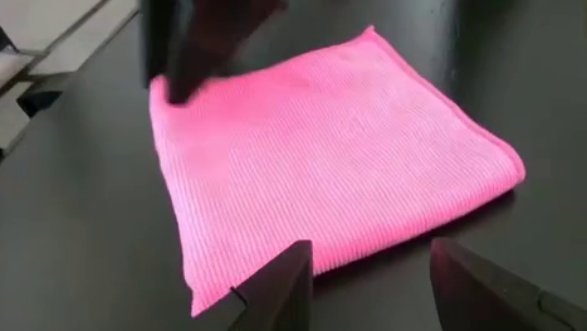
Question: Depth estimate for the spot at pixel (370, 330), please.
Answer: 0.152 m

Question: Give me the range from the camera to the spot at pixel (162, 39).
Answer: 0.220 m

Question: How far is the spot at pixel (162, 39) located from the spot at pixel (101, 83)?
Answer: 0.116 m

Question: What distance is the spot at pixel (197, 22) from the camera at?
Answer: 0.203 m

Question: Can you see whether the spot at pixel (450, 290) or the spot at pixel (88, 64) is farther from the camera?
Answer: the spot at pixel (88, 64)

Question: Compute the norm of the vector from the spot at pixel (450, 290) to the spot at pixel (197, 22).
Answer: 0.171 m

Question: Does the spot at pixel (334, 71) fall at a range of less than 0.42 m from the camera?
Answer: yep

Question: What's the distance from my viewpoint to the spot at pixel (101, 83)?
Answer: 0.312 m

